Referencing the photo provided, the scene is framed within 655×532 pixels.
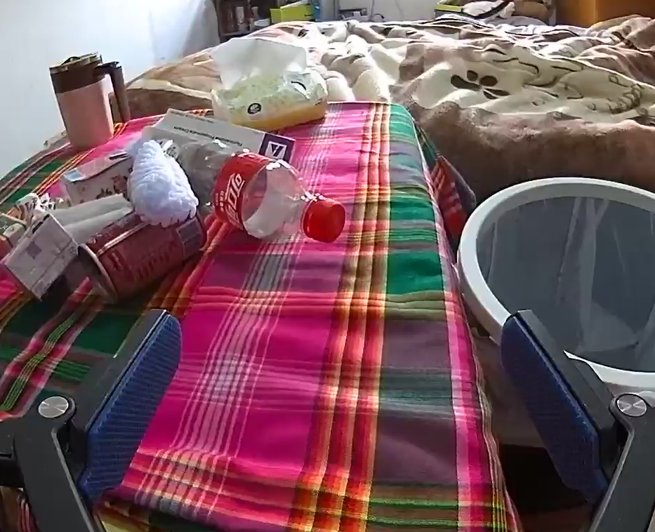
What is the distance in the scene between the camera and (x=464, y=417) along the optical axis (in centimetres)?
18.9

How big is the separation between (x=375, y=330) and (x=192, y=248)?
0.147 meters

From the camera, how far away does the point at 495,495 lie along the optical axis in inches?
6.10

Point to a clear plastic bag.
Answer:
[607, 280]

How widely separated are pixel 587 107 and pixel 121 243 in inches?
32.86

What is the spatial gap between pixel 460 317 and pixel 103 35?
6.188ft

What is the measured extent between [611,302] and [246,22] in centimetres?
258.6

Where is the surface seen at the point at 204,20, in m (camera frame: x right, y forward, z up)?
(-0.737, 2.168, 1.416)

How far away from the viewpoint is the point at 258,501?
0.522ft

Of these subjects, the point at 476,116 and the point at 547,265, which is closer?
the point at 547,265

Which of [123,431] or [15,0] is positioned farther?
[15,0]

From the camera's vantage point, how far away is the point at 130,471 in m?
0.168

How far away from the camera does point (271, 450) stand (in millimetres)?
182

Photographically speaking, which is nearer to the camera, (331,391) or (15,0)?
(331,391)

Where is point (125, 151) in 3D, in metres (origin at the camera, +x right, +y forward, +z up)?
(-0.199, 0.381, 0.106)

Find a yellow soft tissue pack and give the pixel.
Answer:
(270, 92)

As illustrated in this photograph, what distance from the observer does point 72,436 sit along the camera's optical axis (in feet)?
0.226

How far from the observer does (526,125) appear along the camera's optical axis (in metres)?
0.642

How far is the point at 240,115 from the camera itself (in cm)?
47.9
